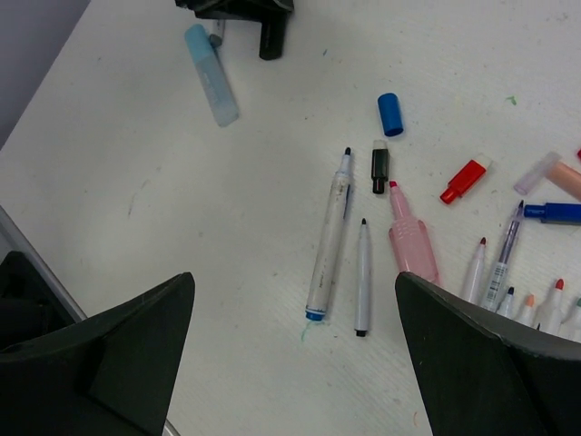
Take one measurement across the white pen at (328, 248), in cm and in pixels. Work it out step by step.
Actual size ≈ 13.7 cm
Edges: (314, 319), (349, 148)
Size in pixels = √((349 - 314)² + (319 - 148)²) = 175 px
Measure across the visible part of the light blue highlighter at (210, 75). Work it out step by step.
Actual size ≈ 2.3 cm
Edges: (201, 79), (223, 70)
Size in pixels = √((223 - 201)² + (79 - 70)²) = 24 px
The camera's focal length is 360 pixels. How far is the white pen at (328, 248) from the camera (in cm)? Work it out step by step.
Distance = focal length × actual size / size in pixels = 360 × 13.7 / 175 = 28.2 cm
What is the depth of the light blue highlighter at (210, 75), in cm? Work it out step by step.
Distance = focal length × actual size / size in pixels = 360 × 2.3 / 24 = 34.5 cm
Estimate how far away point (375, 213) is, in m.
0.277
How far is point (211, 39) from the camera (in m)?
0.361
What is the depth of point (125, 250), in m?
0.365
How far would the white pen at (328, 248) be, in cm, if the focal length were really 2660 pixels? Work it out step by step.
Distance = focal length × actual size / size in pixels = 2660 × 13.7 / 175 = 208.2 cm
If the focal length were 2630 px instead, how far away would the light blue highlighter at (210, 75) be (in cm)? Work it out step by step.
Distance = focal length × actual size / size in pixels = 2630 × 2.3 / 24 = 252.0 cm
